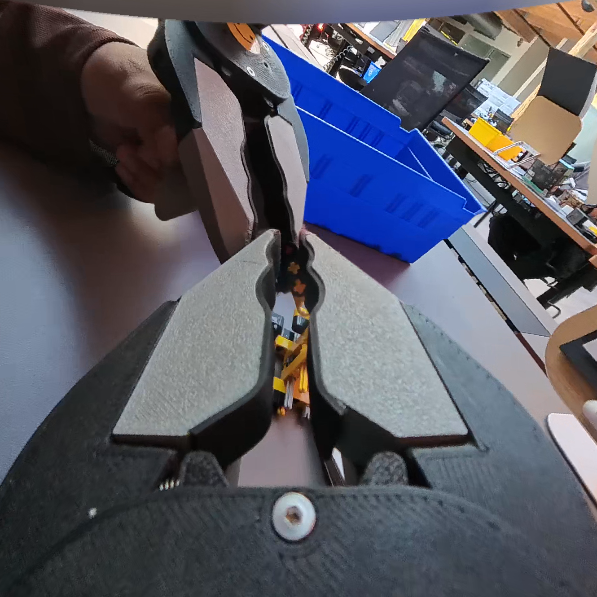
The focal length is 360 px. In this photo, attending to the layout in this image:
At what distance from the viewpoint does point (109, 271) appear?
0.21 m

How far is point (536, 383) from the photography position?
0.42 meters

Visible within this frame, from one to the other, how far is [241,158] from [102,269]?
119 millimetres

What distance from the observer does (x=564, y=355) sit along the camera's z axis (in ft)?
1.02

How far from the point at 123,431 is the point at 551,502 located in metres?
0.07

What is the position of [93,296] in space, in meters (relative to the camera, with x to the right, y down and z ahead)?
(-0.115, -0.003, 0.200)

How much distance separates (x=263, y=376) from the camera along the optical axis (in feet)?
0.25

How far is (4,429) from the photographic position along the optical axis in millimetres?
145

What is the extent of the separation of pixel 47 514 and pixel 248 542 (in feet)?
0.10

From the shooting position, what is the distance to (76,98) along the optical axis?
20.8 centimetres

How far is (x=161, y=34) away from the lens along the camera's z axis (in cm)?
14.2

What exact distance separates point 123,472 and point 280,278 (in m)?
0.10

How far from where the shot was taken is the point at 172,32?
144 millimetres

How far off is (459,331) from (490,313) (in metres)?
0.11

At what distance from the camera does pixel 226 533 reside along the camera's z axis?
51mm

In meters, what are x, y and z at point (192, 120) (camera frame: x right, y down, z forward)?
(-0.043, -0.073, 0.138)

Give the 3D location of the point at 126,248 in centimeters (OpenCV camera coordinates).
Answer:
(-11.3, -3.4, 23.2)

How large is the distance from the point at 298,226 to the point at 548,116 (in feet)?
7.24
